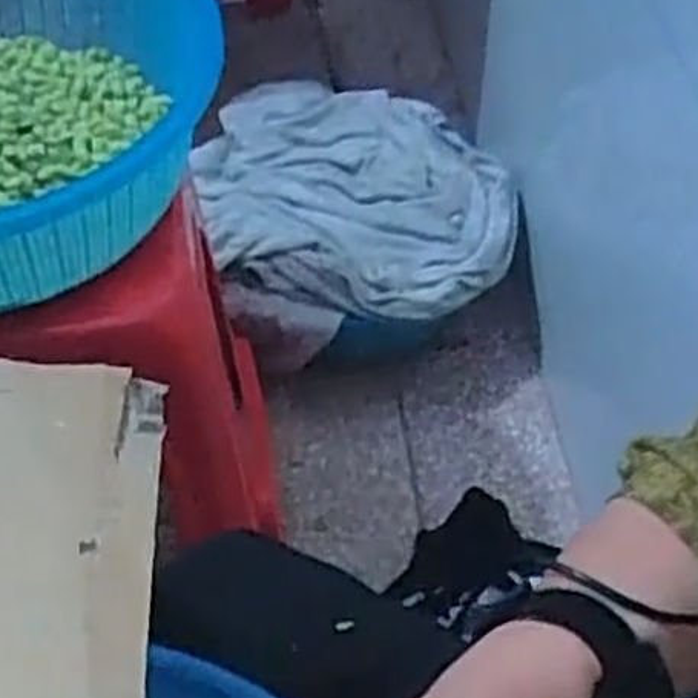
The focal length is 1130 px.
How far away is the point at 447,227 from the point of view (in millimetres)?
1347

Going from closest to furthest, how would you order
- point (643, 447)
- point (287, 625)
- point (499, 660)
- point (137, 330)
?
point (499, 660), point (643, 447), point (287, 625), point (137, 330)

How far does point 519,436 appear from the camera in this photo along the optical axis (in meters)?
1.36

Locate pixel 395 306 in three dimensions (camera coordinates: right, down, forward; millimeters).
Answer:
(52, -49, 1279)

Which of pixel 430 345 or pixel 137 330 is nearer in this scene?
pixel 137 330

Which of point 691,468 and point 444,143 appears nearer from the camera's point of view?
point 691,468

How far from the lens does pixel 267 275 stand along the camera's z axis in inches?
50.46

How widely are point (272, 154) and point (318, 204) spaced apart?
0.11m

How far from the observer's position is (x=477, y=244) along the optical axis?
134.0cm

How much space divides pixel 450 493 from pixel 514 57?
0.55m

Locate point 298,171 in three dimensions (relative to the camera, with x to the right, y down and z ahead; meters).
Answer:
(-0.062, -0.219, 1.383)

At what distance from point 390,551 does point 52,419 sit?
86.1 centimetres

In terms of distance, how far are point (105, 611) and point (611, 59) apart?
3.919 feet

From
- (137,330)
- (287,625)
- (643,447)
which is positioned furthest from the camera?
(137,330)

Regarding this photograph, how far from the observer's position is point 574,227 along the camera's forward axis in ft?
4.65

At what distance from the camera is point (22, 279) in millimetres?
797

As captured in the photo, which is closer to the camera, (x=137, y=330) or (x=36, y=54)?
(x=137, y=330)

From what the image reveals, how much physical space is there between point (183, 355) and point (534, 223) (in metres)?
0.62

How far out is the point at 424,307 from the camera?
50.60 inches

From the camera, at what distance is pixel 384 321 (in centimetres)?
129.3

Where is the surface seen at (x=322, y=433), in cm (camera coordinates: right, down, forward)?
(-3.2, 10.3, 137.5)

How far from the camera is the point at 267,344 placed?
130.6 centimetres

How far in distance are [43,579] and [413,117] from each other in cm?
113.8
